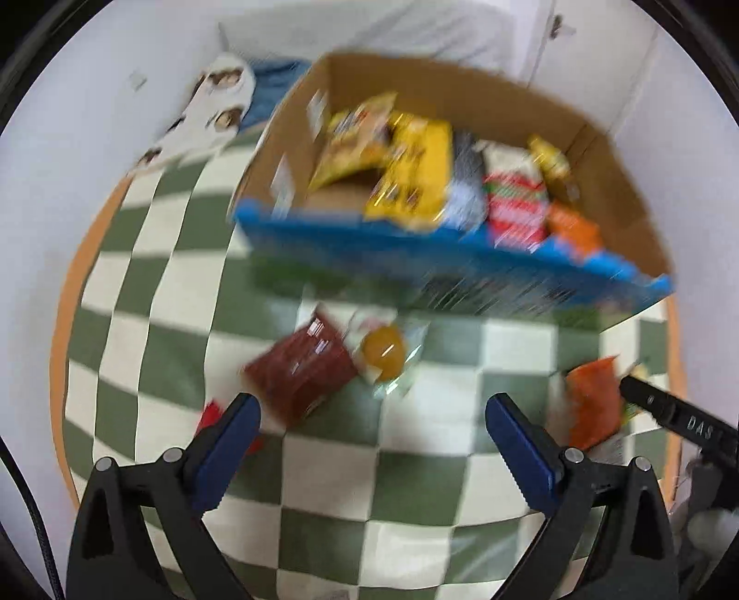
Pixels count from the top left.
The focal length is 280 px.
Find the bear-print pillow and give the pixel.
x=208, y=106

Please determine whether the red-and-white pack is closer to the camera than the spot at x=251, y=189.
No

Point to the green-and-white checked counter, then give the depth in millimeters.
x=324, y=466, 195 millimeters

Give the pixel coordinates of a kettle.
I'd need a view that shows the kettle, and this one doesn't.

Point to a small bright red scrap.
x=210, y=413

